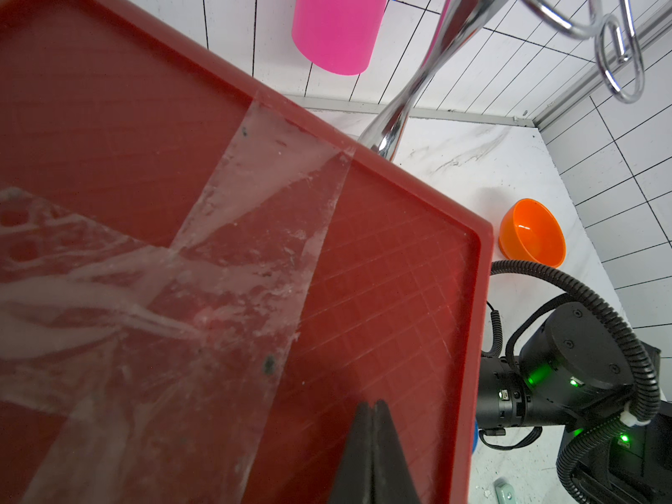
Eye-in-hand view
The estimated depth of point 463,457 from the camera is 10.5 cm.
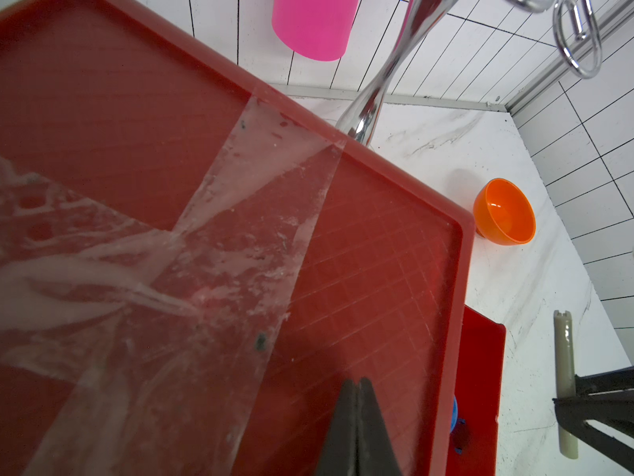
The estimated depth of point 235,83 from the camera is 12.4 cm.
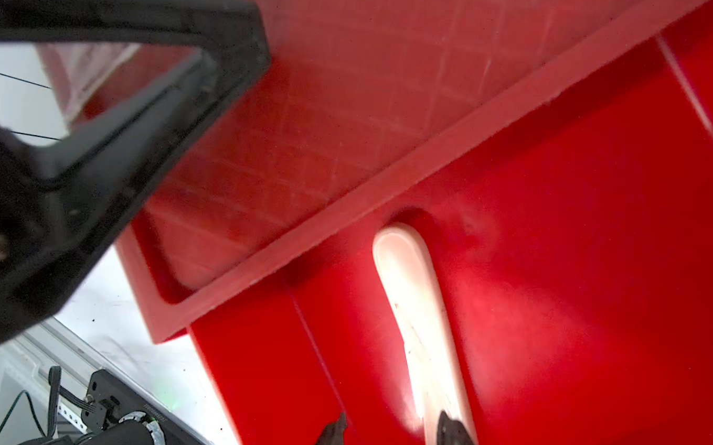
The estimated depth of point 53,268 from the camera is 8.2 cm.
